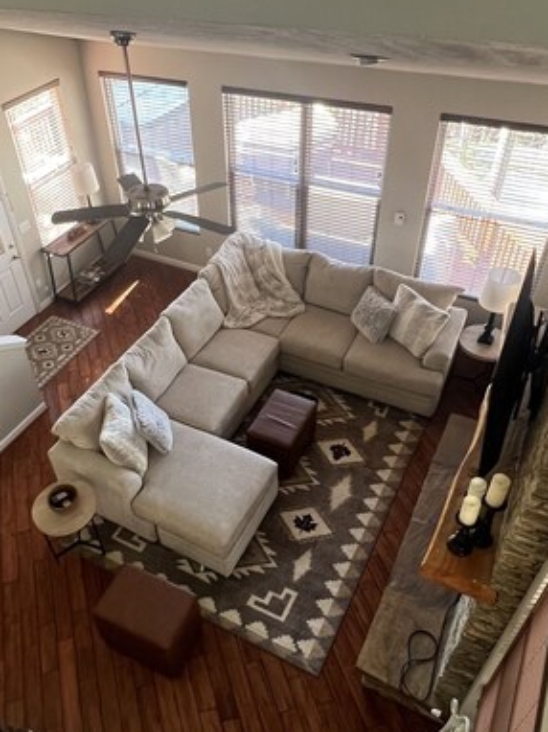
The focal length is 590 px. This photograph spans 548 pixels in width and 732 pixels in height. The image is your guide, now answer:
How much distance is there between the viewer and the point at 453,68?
2.45m

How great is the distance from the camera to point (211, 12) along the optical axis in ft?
3.27

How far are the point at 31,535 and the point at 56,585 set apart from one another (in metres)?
0.49

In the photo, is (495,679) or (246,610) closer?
(495,679)

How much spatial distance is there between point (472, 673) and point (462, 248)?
11.8 feet

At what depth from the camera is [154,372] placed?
4621mm

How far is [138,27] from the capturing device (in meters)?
2.00

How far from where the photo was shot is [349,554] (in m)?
4.14

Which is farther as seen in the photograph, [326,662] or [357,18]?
[326,662]

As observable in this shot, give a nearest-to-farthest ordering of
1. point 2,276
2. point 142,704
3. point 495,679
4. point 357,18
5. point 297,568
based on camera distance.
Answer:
point 357,18
point 495,679
point 142,704
point 297,568
point 2,276

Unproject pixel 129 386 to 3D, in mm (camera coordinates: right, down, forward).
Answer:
(-1107, 151, 4307)

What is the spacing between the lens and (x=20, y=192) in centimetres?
553

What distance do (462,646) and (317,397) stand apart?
2.61 metres

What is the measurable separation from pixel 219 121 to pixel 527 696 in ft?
16.9

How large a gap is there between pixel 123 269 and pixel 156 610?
14.1 feet

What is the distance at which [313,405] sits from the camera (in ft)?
15.5

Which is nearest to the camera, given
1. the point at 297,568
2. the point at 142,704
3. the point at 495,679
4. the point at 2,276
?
the point at 495,679

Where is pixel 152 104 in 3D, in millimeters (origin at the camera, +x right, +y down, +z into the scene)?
(-1265, -2644, 5813)

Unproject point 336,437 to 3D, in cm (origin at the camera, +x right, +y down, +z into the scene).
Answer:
(48, 59, 493)

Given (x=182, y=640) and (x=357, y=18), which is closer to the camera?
(x=357, y=18)

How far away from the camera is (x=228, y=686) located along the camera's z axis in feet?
11.4

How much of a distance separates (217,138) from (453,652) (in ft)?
15.6

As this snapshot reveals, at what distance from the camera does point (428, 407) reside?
16.4 feet
